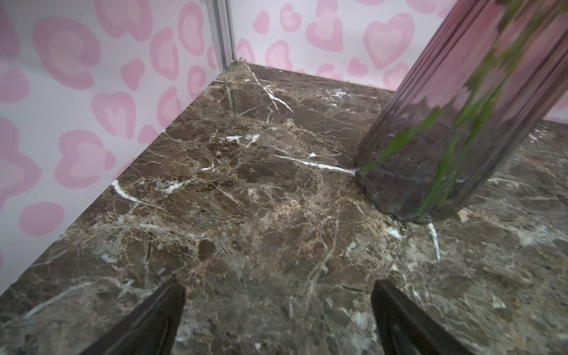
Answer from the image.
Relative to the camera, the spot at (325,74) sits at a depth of 39.5 cm.
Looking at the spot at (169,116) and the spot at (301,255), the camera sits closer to the spot at (301,255).
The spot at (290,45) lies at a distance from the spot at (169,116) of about 25.3 cm.
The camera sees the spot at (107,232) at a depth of 18.3 cm.
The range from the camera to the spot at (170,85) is 32.0 cm.
